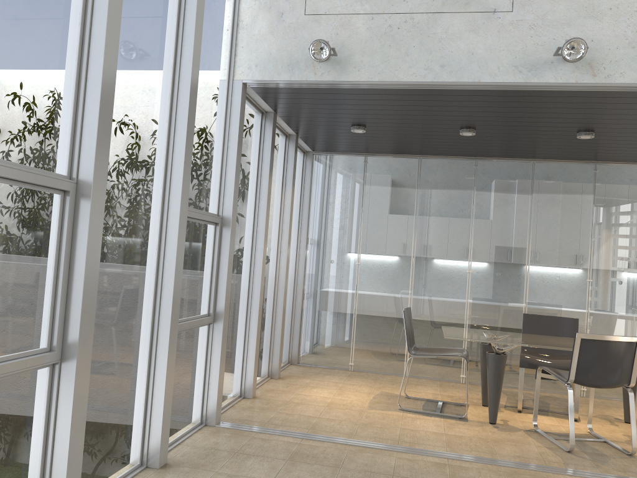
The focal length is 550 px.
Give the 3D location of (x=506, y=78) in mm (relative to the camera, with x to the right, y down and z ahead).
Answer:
(1345, -1148, 3955)

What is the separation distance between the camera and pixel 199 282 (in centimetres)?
406

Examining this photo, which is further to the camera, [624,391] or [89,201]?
[624,391]

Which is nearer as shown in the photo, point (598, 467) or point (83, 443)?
point (83, 443)

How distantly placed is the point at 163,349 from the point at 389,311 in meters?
3.85

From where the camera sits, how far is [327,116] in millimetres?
5216

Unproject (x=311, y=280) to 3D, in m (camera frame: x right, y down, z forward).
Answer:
(-0.09, 0.52, 6.98)

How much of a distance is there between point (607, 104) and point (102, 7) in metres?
3.66

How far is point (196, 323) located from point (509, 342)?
268 cm

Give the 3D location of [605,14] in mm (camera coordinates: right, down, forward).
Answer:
(2003, -1565, 3849)

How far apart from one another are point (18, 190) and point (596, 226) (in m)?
6.02

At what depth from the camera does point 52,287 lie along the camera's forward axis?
2452 mm

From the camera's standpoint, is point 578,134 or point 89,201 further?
point 578,134

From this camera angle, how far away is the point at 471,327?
6537 mm

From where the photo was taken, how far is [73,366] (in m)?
2.48

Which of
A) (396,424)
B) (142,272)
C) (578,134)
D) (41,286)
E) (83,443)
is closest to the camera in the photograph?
(41,286)

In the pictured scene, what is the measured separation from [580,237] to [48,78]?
5828 millimetres

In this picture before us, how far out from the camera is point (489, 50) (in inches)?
157

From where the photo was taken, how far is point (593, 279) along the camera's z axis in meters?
6.31

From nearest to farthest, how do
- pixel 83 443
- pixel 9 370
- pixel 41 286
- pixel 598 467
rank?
pixel 9 370 → pixel 41 286 → pixel 83 443 → pixel 598 467

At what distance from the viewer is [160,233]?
341cm

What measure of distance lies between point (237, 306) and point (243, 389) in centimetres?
83

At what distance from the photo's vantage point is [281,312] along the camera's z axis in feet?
19.9
